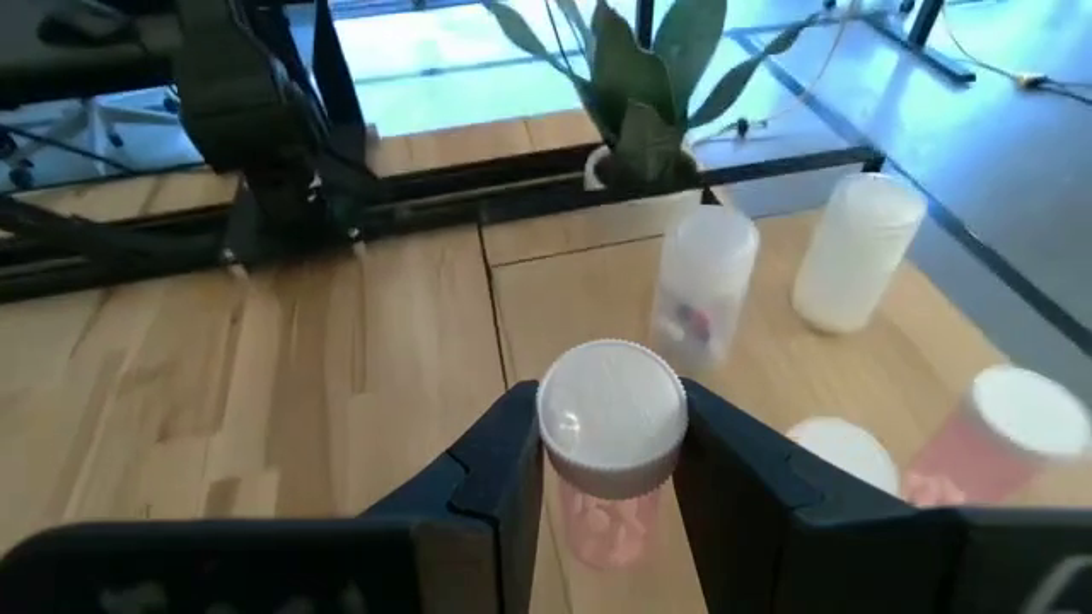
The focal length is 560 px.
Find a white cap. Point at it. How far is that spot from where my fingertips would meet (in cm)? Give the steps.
Where the fingertips would meet: at (610, 403), depth: about 10.9 cm
White cap: at (611, 394), depth: about 9.2 cm
Forward = object depth - fingertip depth = 9.2 - 10.9 = -1.7 cm
Right of the fingertips: about -0.1 cm
Down from the fingertips: about -0.4 cm
Distance = sqrt(forward^2 + right^2 + down^2) = sqrt((-1.7)^2 + (-0.1)^2 + (-0.4)^2) = 1.7 cm
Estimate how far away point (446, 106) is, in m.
2.454
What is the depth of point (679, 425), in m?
0.089
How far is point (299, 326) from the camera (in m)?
0.447
